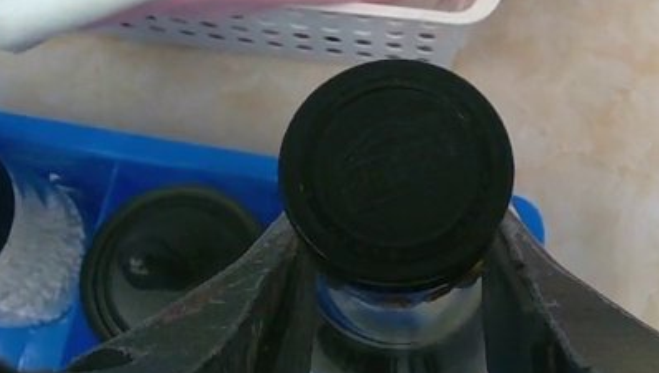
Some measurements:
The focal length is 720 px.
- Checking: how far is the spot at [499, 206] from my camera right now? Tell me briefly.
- Roughly 0.106 metres from the viewpoint.
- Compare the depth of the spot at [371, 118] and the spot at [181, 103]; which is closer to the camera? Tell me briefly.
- The spot at [371, 118] is the nearer one.
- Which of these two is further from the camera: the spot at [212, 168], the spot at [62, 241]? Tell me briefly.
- The spot at [62, 241].
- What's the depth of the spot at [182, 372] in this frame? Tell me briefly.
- 0.072 metres.
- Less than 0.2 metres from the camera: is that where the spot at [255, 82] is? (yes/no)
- no
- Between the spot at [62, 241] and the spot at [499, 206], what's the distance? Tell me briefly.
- roughly 0.261 metres
